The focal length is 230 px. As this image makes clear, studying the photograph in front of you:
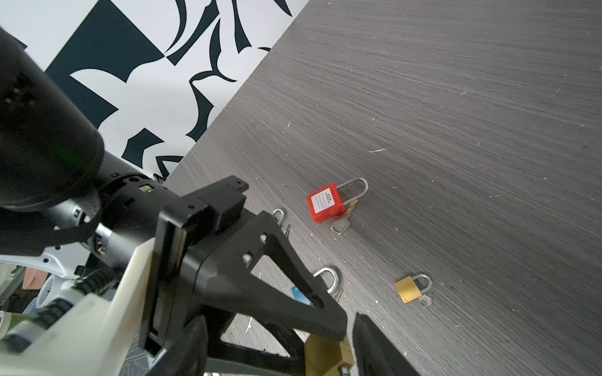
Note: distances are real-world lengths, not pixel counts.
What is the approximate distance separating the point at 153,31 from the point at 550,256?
2.406 ft

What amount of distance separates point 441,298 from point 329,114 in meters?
0.31

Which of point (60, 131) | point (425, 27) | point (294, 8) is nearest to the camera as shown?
point (60, 131)

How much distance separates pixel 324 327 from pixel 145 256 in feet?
0.31

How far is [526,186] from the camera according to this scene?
254mm

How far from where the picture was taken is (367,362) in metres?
0.08

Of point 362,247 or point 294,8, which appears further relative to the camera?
point 294,8

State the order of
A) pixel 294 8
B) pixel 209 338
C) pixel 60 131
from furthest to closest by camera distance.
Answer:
1. pixel 294 8
2. pixel 209 338
3. pixel 60 131

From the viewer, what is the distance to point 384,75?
0.40 meters

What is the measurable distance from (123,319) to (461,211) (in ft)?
1.02

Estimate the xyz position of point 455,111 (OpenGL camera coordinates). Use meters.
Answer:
(0.200, 0.093, -0.320)

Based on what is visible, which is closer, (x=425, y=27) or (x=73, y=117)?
(x=73, y=117)

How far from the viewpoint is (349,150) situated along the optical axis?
370 mm

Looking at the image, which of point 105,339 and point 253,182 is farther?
point 253,182

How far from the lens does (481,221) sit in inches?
10.15

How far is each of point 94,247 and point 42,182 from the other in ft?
0.16

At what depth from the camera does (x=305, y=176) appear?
0.39m

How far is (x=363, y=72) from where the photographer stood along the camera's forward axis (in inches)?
16.72

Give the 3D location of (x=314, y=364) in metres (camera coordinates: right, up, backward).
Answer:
(0.007, -0.091, -0.124)

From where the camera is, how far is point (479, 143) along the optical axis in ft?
0.96

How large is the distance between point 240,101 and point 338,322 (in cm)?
56.3

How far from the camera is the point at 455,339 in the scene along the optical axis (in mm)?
227

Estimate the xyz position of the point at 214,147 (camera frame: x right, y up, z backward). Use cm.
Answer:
(-21.8, 9.4, -55.4)
